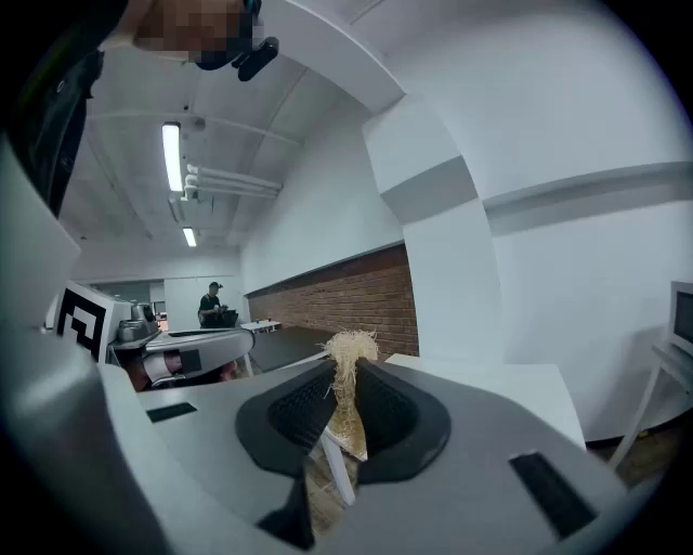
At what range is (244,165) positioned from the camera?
1.876 meters

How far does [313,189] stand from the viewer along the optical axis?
1475mm

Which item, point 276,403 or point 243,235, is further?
point 243,235

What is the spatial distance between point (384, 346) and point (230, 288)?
178.09 inches

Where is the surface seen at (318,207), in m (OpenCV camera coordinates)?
(-0.282, -0.652, 1.421)

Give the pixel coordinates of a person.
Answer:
(213,304)

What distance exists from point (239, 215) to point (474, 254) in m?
3.914

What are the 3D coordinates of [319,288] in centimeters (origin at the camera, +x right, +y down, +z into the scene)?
(-31.1, 10.8, 169.8)

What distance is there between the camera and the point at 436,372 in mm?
609

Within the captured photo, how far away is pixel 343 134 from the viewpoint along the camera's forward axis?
1.145 metres

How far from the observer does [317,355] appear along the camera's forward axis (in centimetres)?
109.7

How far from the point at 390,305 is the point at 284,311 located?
1.848 metres

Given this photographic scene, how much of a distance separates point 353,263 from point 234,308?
4.205m

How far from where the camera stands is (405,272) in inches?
40.57

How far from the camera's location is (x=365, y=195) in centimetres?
104.1

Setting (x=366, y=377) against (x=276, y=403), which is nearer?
(x=276, y=403)

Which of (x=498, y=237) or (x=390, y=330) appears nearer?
(x=498, y=237)

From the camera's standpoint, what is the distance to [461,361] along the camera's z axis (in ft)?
2.067
